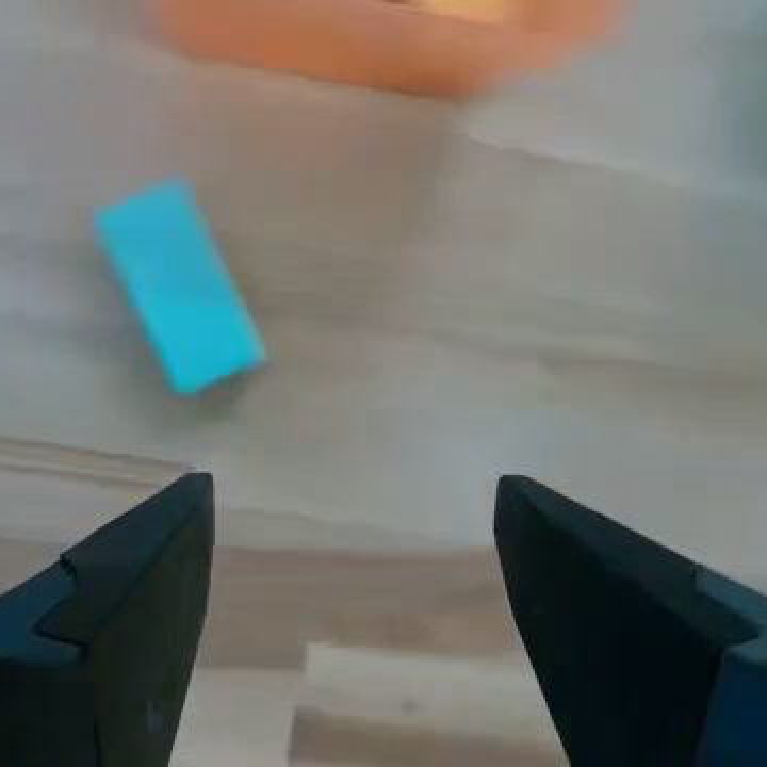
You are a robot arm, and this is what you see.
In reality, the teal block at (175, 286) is 3 centimeters wide.
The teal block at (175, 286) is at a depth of 20 centimeters.
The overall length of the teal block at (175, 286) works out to 6 centimeters.
